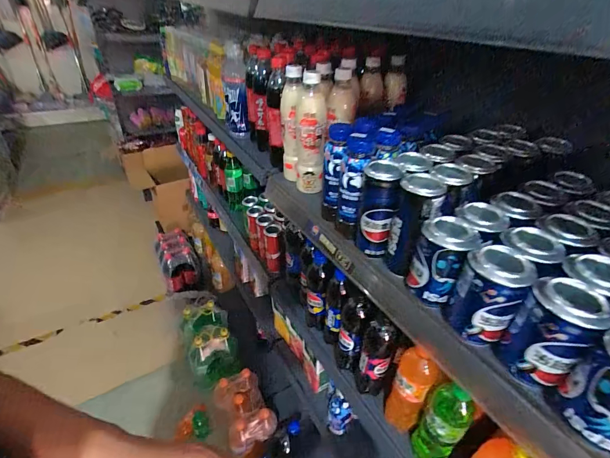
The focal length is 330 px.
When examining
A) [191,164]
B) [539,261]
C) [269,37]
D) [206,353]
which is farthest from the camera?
[191,164]

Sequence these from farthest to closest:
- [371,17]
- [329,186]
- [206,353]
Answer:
[206,353], [329,186], [371,17]

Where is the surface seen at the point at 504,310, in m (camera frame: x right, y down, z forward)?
(0.211, 0.086, 0.344)

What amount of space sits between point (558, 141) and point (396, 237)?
0.328 m

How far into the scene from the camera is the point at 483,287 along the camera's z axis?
338mm

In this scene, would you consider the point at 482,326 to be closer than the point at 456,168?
Yes

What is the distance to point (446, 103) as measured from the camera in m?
0.556

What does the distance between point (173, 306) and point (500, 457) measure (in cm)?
164.7

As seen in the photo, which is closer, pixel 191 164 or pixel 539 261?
pixel 539 261

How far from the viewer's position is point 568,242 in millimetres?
379

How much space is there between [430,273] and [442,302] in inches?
1.83

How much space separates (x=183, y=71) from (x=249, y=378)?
3.919 feet

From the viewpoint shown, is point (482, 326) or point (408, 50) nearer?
point (482, 326)

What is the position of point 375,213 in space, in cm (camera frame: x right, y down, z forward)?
(10.2, -2.2, 46.8)

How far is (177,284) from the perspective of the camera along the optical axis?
5.897 feet

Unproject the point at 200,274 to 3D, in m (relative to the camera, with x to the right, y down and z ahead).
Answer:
(-0.565, 0.248, 1.761)

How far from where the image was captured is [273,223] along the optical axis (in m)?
0.934

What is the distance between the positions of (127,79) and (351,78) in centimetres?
220.1

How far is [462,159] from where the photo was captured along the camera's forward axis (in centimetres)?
48.2

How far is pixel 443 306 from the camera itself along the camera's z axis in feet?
1.354

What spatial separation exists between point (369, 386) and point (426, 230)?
0.424m

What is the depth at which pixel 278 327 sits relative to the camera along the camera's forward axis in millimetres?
1129

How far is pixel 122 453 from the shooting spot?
27.2cm
